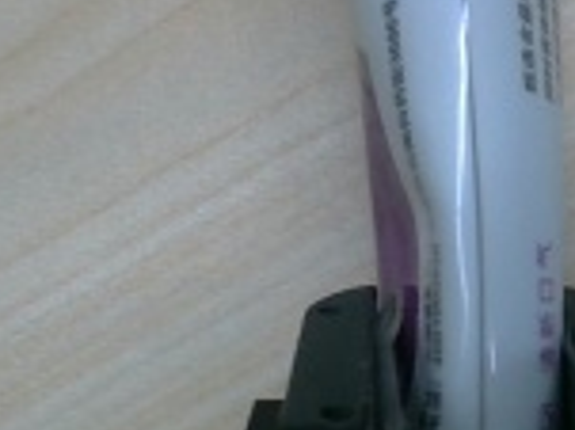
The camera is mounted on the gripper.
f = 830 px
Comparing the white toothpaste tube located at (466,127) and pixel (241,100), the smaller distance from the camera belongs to the white toothpaste tube located at (466,127).
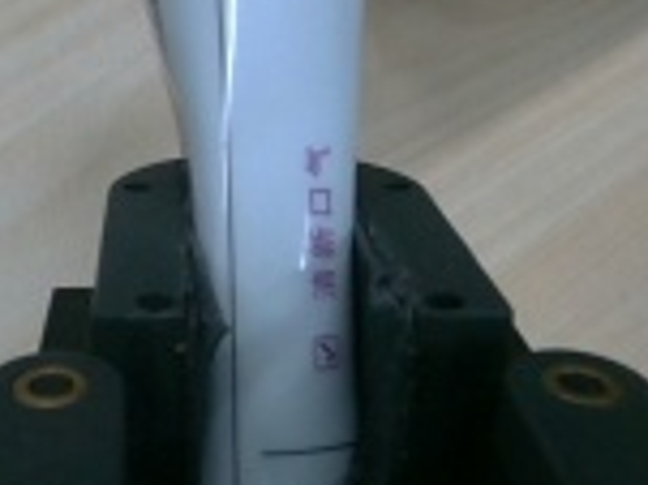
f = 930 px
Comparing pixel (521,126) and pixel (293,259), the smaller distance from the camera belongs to pixel (293,259).
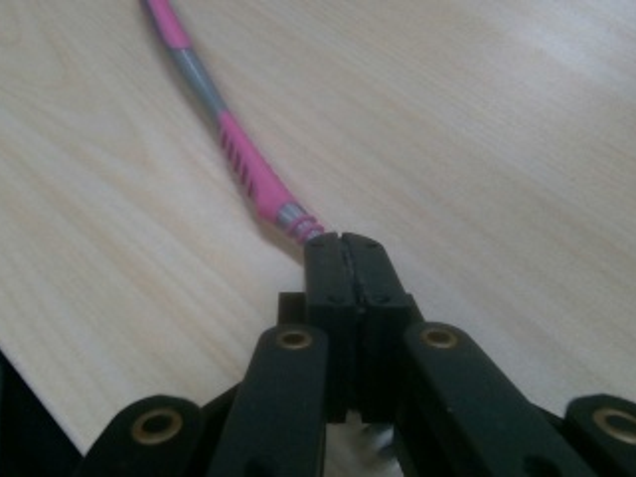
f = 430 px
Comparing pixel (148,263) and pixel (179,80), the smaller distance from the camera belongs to pixel (148,263).
